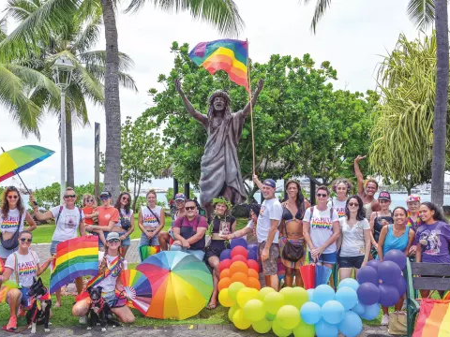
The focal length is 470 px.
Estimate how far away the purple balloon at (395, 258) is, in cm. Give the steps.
Opposite edges: (384, 253), (406, 264)
Physical size ~ 28.0 cm
Size in pixels = sqrt((406 - 384)**2 + (264 - 253)**2) = 25 px
Depth = focal length * physical size / size in pixels = 470 * 28.0 / 25 = 526.4 cm
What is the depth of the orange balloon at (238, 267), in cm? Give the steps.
Opposite edges: (229, 267), (248, 267)
Physical size ~ 24.2 cm
Size in pixels = 248 - 229 = 19 px
Depth = focal length * physical size / size in pixels = 470 * 24.2 / 19 = 598.6 cm
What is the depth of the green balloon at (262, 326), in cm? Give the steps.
Opposite edges: (251, 325), (271, 325)
Physical size ~ 22.6 cm
Size in pixels = 271 - 251 = 20 px
Depth = focal length * physical size / size in pixels = 470 * 22.6 / 20 = 531.1 cm
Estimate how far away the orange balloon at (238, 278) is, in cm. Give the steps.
Opposite edges: (230, 278), (248, 278)
Physical size ~ 22.1 cm
Size in pixels = 248 - 230 = 18 px
Depth = focal length * physical size / size in pixels = 470 * 22.1 / 18 = 577.1 cm
